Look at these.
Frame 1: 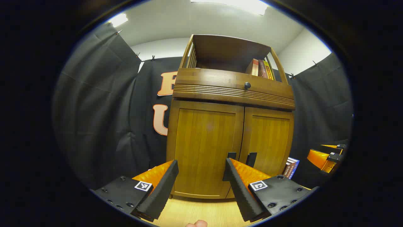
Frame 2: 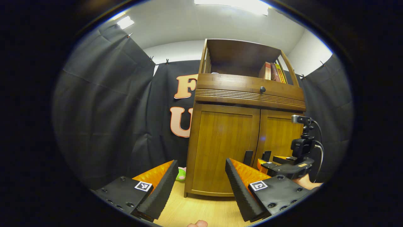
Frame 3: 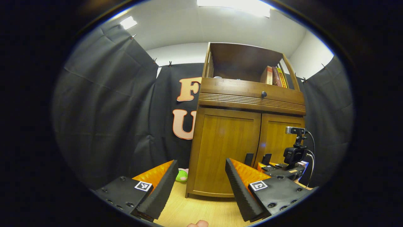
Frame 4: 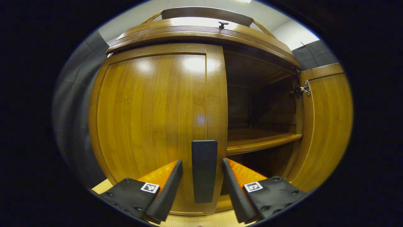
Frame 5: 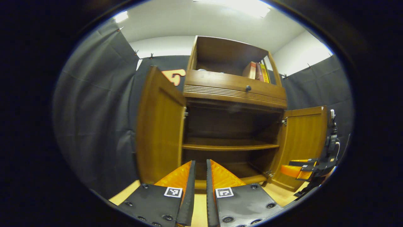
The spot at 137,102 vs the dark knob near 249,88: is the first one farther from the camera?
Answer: Yes
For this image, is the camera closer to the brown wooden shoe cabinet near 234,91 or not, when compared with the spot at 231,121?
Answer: Yes
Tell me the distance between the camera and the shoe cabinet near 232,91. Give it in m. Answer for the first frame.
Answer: Around 0.355 m.
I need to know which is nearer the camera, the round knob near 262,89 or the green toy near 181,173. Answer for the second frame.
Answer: That's the round knob.
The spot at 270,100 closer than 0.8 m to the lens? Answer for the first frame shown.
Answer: Yes
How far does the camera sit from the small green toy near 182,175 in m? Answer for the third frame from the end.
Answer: The depth is 0.584 m.
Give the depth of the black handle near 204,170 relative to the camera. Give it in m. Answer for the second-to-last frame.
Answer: Close to 0.116 m.
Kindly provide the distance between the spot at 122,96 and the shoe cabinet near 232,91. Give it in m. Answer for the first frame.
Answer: It comes to 0.926 m.
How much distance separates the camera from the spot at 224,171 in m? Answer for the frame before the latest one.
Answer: The depth is 0.115 m.
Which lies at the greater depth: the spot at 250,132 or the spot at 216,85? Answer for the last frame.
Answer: I'd go with the spot at 250,132.
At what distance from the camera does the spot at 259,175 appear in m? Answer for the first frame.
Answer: Close to 0.081 m.
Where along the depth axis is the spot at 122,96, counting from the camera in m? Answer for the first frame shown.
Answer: Around 0.715 m.
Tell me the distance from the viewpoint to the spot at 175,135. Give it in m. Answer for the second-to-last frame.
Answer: The spot at 175,135 sits about 0.142 m away.
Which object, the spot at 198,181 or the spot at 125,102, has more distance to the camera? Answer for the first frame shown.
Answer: Probably the spot at 125,102.
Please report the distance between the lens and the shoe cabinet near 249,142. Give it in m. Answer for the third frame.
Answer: 0.367 m, roughly.
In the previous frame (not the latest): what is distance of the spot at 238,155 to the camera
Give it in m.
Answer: The spot at 238,155 sits about 0.531 m away.
